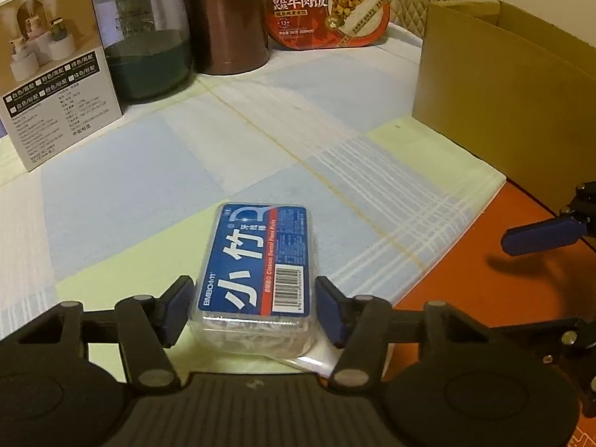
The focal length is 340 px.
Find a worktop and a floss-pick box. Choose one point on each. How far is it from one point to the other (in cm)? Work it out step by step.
Worktop: at (128, 167), depth ~ 29.0 cm
Floss-pick box: at (256, 263), depth ~ 15.0 cm
Difference across the image ~ 13.1 cm
Depth difference = 29.0 - 15.0 = 14.0 cm
Total distance = sqrt(difference across the image**2 + depth difference**2) = sqrt(13.1**2 + 14.0**2) = 19.2 cm
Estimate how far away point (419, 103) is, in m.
0.304
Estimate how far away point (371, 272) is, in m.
0.198
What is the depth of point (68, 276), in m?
0.207
